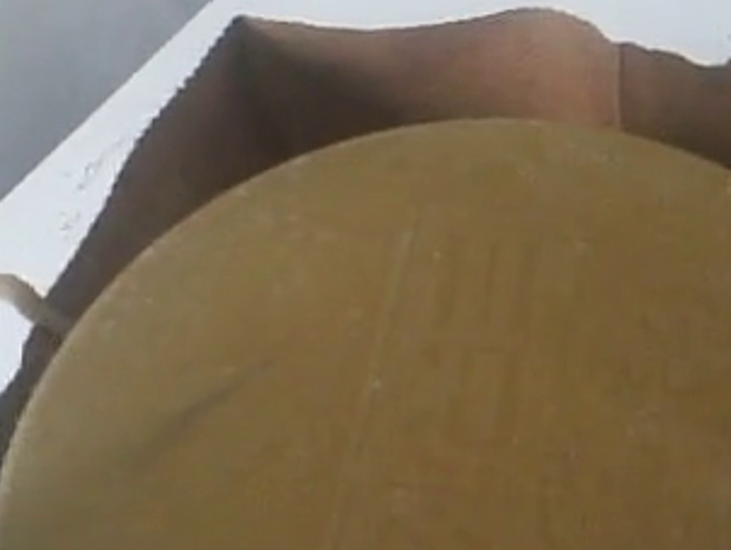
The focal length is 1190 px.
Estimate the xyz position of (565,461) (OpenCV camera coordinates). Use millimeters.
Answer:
(14, 13, 82)

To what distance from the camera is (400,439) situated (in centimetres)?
8.4

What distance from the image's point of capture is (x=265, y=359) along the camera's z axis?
0.292 feet

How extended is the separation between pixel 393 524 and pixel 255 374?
1.6 cm

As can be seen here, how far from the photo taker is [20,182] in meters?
0.627

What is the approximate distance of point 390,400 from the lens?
0.086 m

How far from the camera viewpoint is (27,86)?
66.5 centimetres

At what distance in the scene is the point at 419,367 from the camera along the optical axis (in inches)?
3.42

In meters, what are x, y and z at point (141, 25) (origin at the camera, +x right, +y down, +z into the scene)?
(-0.127, -0.142, 0.700)

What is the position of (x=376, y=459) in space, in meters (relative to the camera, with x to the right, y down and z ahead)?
(0.001, 0.013, 0.084)

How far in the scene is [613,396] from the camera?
0.084 m

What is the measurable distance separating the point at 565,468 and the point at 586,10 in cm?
53.3

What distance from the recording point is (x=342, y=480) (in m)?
0.083

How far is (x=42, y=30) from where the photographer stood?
2.147 feet
